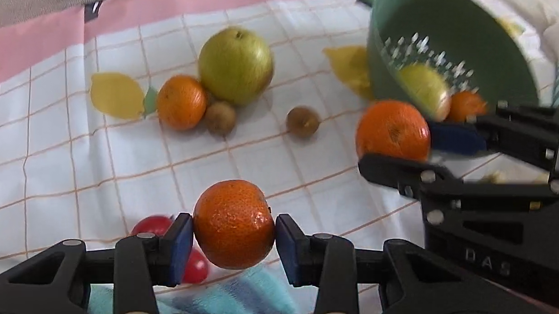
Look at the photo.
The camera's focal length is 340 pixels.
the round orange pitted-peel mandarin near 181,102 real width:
0.042m
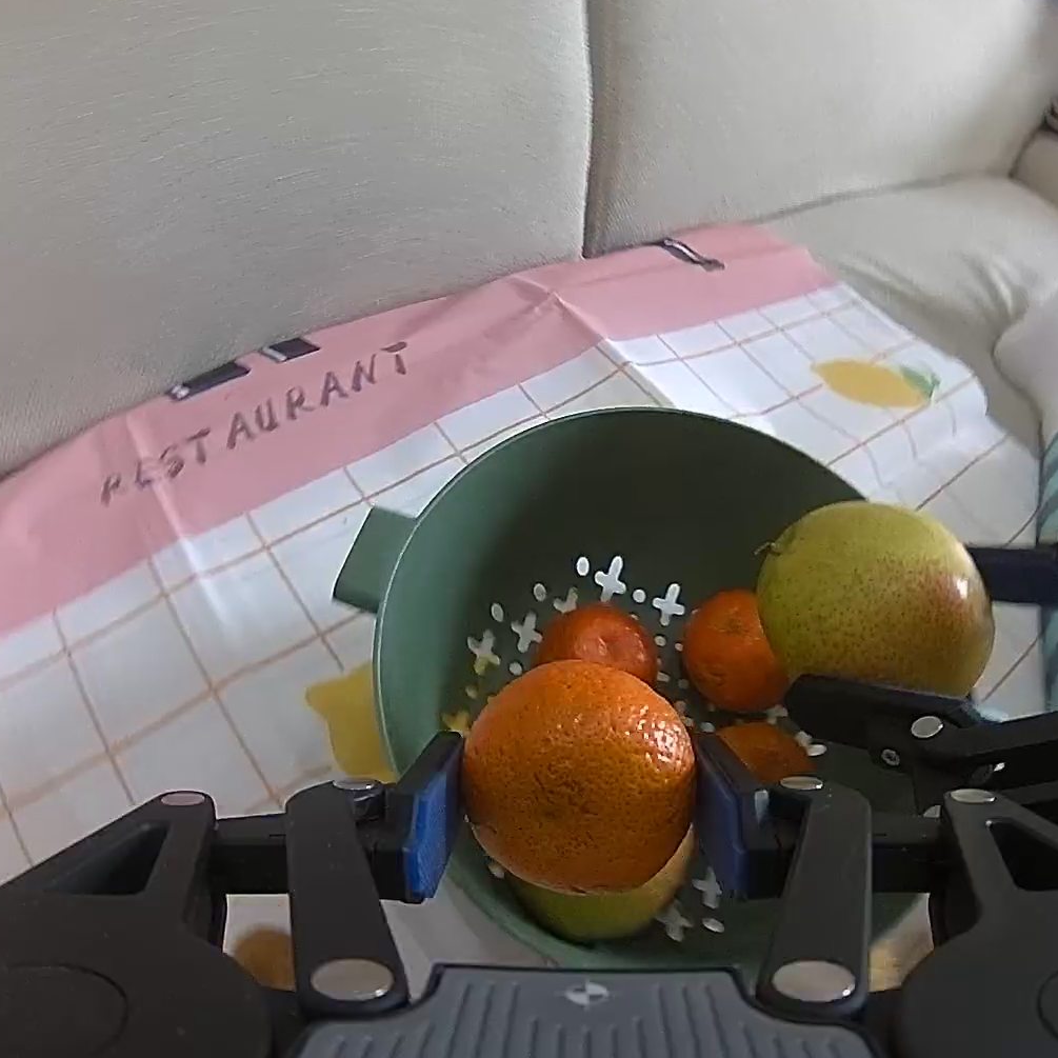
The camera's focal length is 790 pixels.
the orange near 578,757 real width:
0.039m
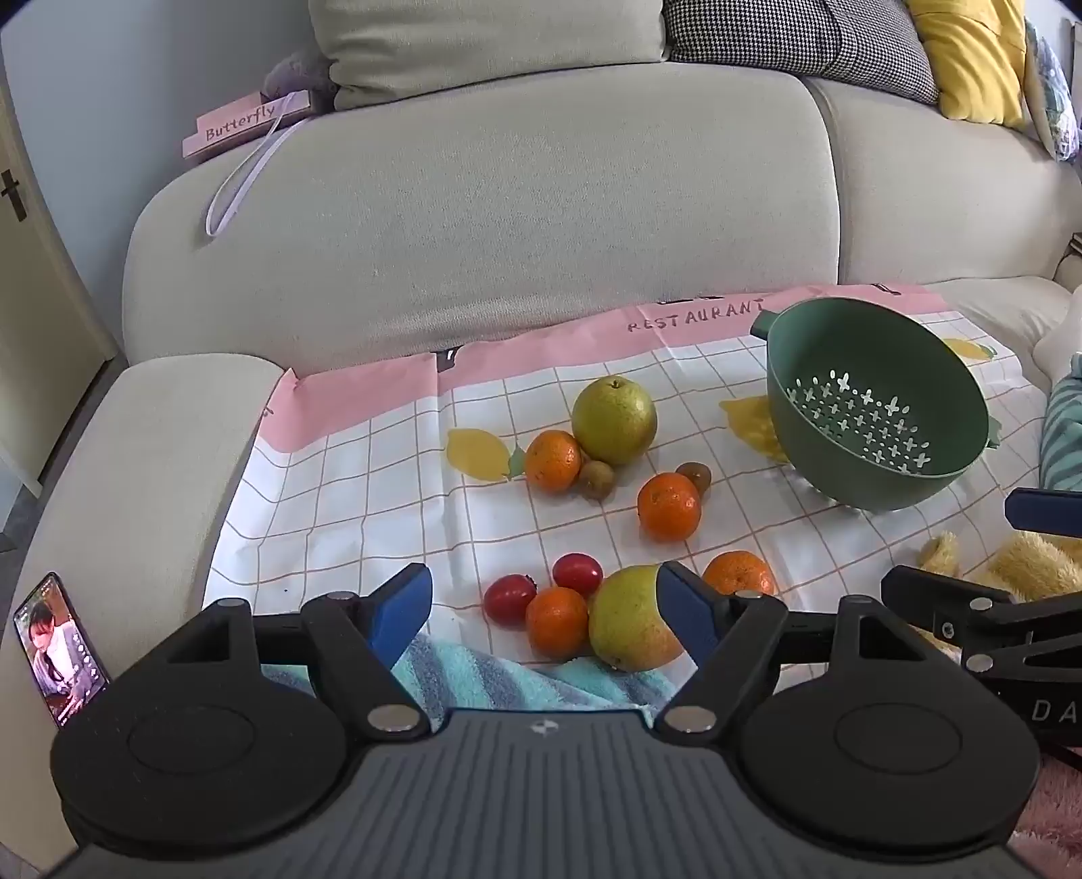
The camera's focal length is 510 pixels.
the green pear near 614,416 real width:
0.060m
